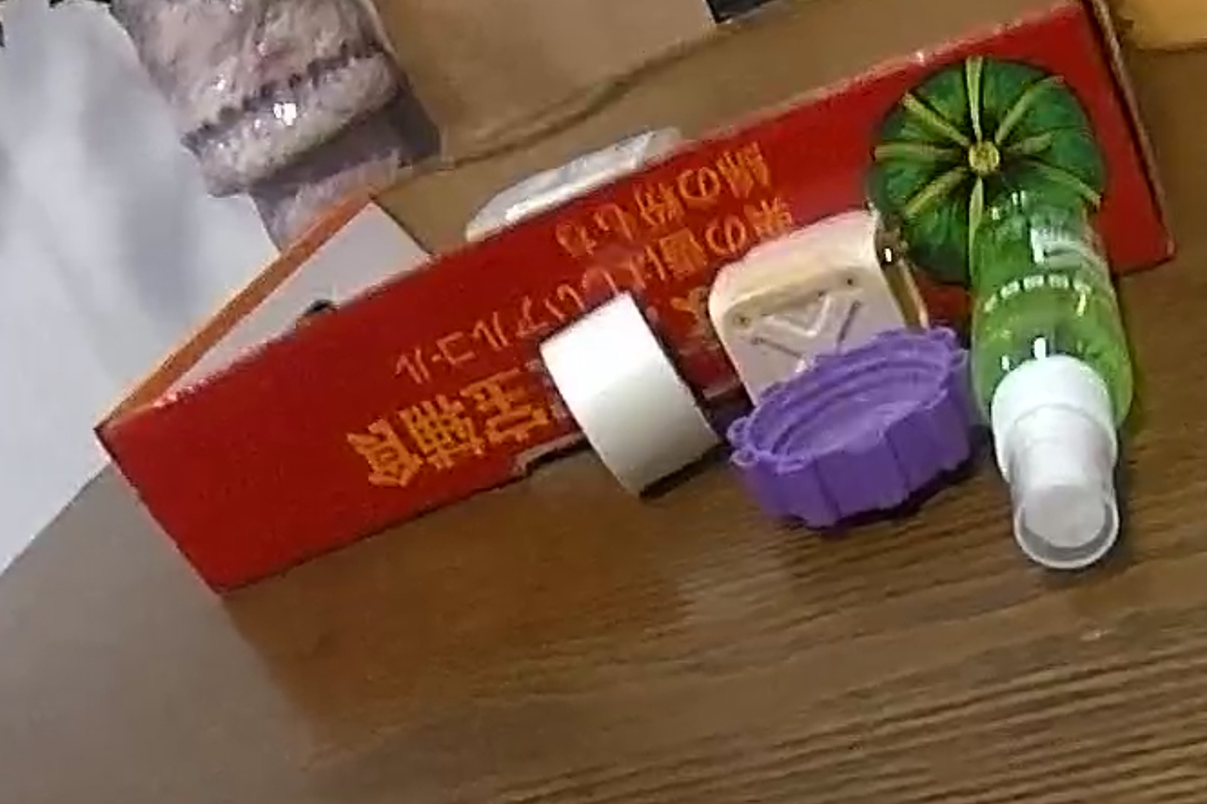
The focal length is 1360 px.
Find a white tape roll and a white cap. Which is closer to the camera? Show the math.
White tape roll: at (612, 374), depth ≈ 31.3 cm
White cap: at (1057, 440), depth ≈ 22.9 cm
Compare the depths: 22.9 < 31.3
Closer: white cap
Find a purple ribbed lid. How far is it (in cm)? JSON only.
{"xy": [844, 440], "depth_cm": 27.2}
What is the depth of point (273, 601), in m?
0.406
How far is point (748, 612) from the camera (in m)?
0.273
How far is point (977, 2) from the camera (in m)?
0.489
